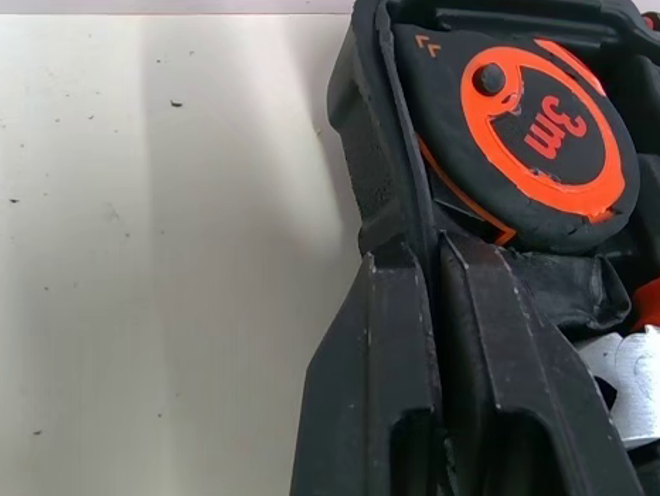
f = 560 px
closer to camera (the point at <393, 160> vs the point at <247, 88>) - the point at <393, 160>
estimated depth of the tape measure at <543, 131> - 11cm
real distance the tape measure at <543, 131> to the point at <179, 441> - 9cm
